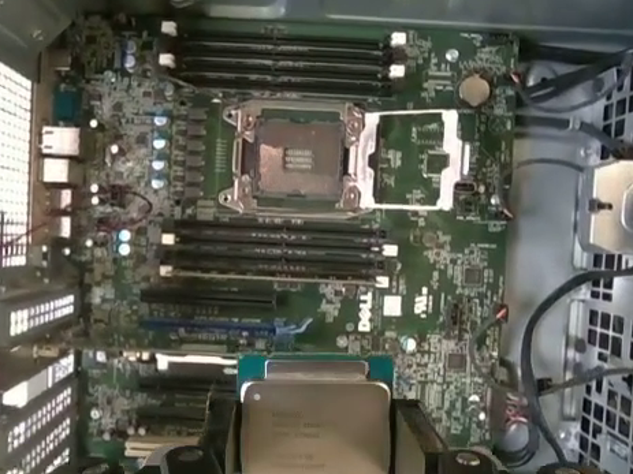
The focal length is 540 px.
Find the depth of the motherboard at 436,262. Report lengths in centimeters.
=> 37.1
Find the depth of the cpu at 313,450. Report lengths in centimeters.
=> 15.3
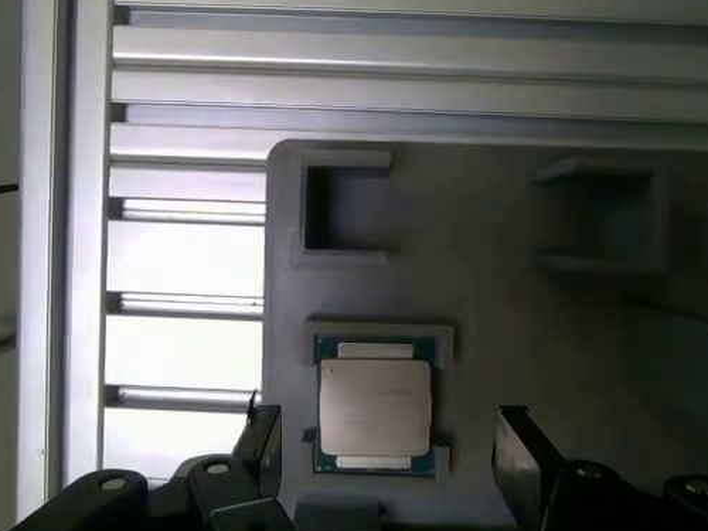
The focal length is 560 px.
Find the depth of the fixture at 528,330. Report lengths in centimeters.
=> 22.7
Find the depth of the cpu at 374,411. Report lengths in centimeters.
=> 21.4
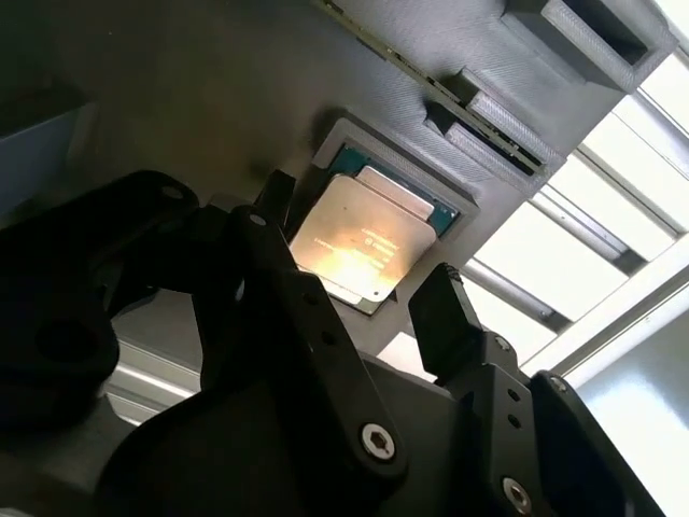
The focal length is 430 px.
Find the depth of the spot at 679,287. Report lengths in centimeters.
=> 18.6
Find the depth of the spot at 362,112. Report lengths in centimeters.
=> 13.8
